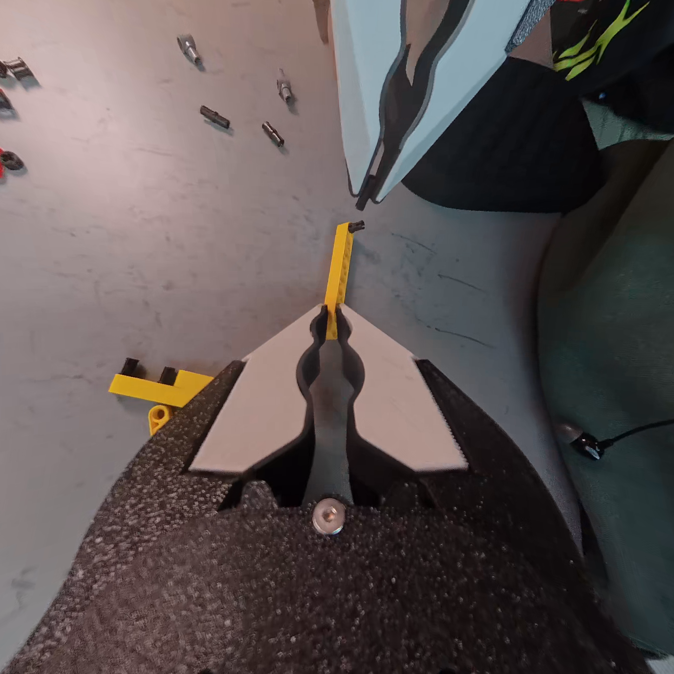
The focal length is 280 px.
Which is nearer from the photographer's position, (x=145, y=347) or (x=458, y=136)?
(x=145, y=347)

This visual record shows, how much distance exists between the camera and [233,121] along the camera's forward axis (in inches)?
6.79

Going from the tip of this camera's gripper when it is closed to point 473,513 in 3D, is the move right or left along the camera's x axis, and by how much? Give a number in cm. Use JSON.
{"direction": "right", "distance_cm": 2.7}

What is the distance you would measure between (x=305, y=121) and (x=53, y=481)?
0.763 ft

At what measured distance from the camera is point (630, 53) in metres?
0.20

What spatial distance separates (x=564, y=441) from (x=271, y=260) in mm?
195

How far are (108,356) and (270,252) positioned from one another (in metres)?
0.09

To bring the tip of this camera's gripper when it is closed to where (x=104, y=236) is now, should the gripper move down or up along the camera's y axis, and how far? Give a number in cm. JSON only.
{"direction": "up", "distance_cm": 3.6}

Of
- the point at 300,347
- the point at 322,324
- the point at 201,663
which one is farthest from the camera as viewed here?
the point at 322,324

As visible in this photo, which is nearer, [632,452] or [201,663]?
[201,663]

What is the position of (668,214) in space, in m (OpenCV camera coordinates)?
(0.161, -0.059, 0.137)

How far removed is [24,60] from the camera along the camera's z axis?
143mm

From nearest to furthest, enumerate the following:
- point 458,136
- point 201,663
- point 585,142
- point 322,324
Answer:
point 201,663, point 322,324, point 458,136, point 585,142

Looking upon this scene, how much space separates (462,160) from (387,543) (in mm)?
217

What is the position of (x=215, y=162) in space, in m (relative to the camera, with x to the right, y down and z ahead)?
(-0.070, -0.101, 0.164)

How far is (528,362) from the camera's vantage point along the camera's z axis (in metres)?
0.19

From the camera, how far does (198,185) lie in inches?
6.24

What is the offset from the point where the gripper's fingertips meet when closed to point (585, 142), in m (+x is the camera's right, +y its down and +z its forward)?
(0.193, -0.137, 0.068)

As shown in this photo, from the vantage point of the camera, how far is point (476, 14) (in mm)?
90

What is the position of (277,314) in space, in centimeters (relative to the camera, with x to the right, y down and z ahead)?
(-3.2, -1.2, 15.5)

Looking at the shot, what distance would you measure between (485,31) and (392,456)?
5.38 inches

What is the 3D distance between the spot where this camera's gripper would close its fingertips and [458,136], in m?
0.15

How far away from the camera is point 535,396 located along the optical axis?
0.18 meters

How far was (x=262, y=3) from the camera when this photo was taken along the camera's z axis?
0.20 m

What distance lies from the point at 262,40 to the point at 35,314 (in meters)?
0.22

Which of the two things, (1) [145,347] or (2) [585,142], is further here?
(2) [585,142]

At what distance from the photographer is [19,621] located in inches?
4.13
